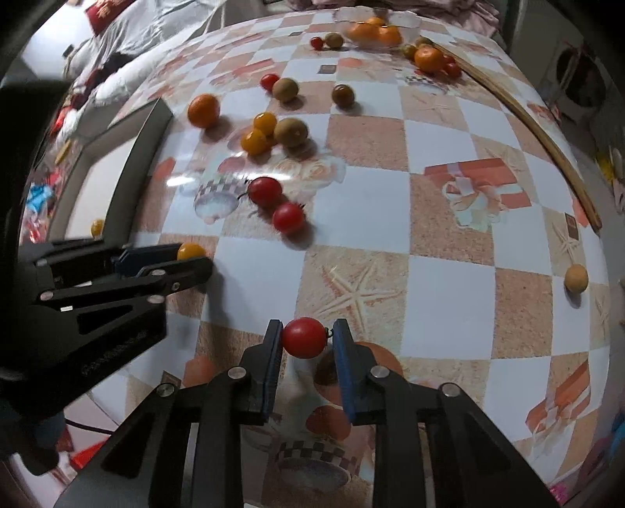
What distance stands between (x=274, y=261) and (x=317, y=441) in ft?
0.387

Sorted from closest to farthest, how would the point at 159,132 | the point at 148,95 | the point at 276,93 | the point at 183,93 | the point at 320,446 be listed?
the point at 320,446 < the point at 276,93 < the point at 159,132 < the point at 183,93 < the point at 148,95

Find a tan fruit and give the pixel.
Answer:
(575, 277)

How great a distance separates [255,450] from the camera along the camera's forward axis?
0.118m

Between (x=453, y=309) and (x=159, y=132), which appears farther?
(x=159, y=132)

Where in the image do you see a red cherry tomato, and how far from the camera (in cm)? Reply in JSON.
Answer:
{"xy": [304, 338], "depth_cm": 11.0}

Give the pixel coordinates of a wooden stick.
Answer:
(527,121)

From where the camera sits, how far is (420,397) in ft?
0.211

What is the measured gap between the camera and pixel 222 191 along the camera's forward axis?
0.591 ft

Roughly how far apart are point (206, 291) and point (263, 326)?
0.050 m

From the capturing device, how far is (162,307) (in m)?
0.084

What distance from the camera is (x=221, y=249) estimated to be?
0.166m

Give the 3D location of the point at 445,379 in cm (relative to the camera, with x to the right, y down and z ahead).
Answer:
(8.5, 6.8, 11.7)

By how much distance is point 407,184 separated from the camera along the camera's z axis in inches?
6.06

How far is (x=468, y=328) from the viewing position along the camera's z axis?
12.2 centimetres

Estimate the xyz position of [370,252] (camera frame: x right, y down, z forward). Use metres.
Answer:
(0.040, -0.009, 0.146)

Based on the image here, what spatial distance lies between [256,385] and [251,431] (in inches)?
3.37

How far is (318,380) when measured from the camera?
13.0 cm

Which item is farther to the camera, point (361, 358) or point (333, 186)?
point (333, 186)

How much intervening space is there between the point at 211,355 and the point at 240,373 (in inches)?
3.43
